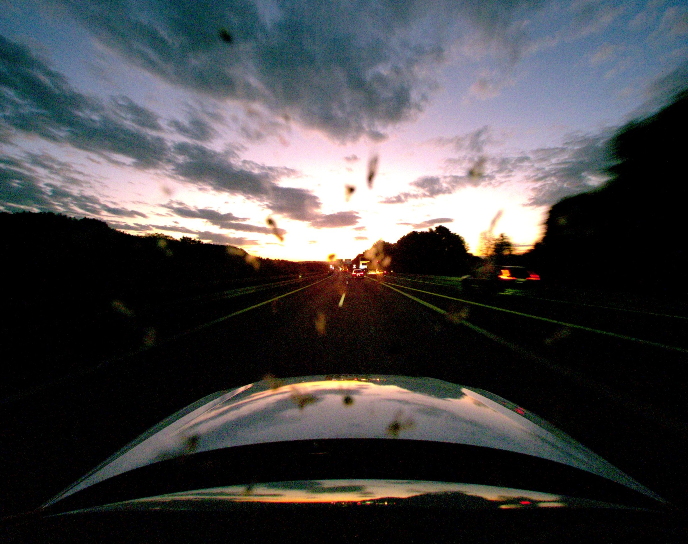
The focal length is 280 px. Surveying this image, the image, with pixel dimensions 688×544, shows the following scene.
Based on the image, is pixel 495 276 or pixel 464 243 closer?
pixel 495 276

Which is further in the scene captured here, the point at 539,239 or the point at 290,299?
the point at 539,239

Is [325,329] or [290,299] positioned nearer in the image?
[325,329]

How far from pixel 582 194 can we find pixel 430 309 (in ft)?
64.7

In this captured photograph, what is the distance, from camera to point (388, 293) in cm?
1716

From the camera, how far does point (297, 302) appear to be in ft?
44.4

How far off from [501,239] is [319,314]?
33002 mm

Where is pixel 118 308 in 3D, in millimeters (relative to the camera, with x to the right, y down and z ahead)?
(-5574, 899, 6981)

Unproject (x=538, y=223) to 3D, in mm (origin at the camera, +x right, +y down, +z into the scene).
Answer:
(16522, -4054, 23904)

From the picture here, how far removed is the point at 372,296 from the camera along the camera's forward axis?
1529 centimetres

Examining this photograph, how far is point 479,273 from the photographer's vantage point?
1560cm

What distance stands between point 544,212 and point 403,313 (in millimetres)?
20684

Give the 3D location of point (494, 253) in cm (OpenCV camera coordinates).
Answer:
(1872, -233, 3502)

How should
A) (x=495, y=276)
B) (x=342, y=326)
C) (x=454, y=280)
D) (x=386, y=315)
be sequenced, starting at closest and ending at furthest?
1. (x=342, y=326)
2. (x=386, y=315)
3. (x=495, y=276)
4. (x=454, y=280)

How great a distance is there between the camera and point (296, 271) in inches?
1102

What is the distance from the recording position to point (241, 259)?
17325 mm

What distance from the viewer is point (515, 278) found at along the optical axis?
1280 centimetres

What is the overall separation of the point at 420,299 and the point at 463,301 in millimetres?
1997

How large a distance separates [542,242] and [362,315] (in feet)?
71.7

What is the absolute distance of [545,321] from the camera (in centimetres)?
761

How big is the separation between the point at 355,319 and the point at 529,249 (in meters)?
26.3

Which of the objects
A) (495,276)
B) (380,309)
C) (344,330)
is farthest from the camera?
(495,276)

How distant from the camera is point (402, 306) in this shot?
1131 centimetres
